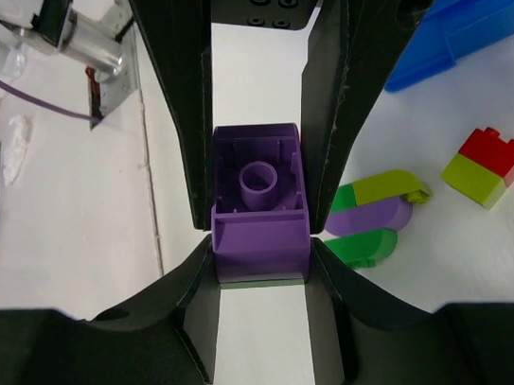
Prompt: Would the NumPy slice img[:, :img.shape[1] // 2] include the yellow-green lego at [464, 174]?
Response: No

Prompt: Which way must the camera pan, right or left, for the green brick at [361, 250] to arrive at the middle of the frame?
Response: Right

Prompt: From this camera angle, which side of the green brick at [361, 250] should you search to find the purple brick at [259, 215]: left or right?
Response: Left

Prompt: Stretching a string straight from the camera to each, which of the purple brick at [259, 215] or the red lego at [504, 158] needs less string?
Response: The purple brick

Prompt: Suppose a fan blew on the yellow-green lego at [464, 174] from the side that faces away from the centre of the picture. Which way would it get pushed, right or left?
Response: Left

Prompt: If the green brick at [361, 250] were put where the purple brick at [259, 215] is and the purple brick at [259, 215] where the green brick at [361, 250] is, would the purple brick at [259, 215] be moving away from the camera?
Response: Yes

